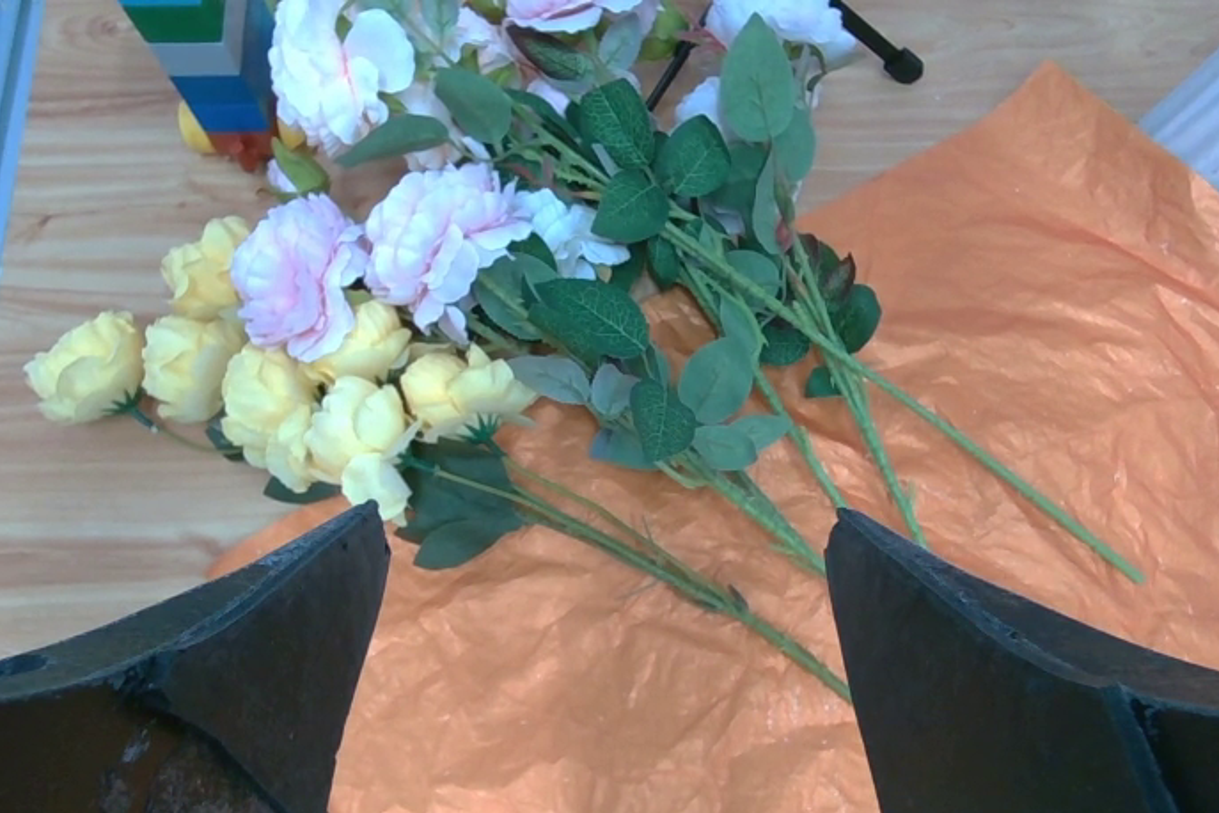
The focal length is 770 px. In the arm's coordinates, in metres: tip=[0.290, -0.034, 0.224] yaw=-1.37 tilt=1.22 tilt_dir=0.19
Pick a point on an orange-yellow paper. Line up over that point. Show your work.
Orange-yellow paper: pixel (581, 718)
Going straight down, the gripper lands at: (585, 623)
Gap right in the image ≈ -0.001 m
Gap up in the image ≈ -0.041 m
Image right, in the arm's axes = (cos(yaw), sin(yaw)) = (cos(-1.37), sin(-1.37)) = (0.199, -0.980)
Image up, in the arm's axes = (-sin(yaw), cos(yaw)) = (0.980, 0.199)
Move = gap right · image right + gap up · image up = -0.001 · (0.199, -0.980) + (-0.041) · (0.980, 0.199) = (-0.040, -0.007) m
Goal = tip + move = (0.290, -0.034) + (-0.040, -0.007) = (0.250, -0.041) m
Length of the move = √((-0.040)² + (-0.007)²) = 0.041 m
Lined up before the move (within 0.02 m)? 0.041 ≥ 0.02, so no
